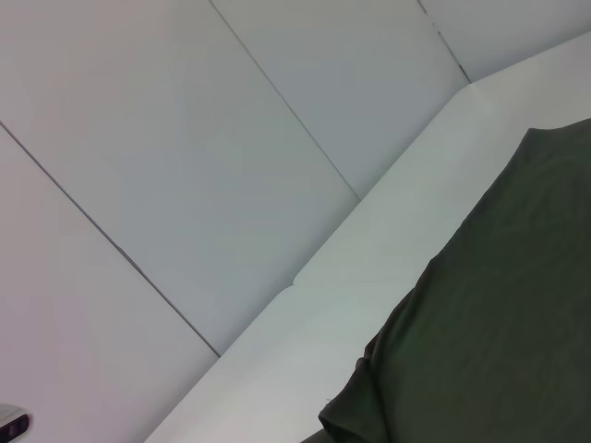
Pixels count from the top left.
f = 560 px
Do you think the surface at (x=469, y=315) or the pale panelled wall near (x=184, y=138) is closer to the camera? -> surface at (x=469, y=315)
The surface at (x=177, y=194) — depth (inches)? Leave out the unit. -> 34.9
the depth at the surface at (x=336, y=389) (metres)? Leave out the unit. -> 0.588
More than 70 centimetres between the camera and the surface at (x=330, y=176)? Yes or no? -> Yes
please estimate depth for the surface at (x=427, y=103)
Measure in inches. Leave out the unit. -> 44.7
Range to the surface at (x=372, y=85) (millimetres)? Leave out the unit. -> 1074
